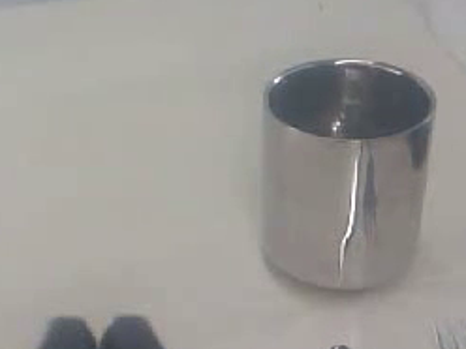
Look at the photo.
Prompt: Longest visible extent of the cup seen at (339, 179) (cm)?
Response: 9.4 cm

Prompt: Estimate the cup seen at (339, 179)'s real width, not how big it looks in the image. In cm, please.
Response: 6.2 cm

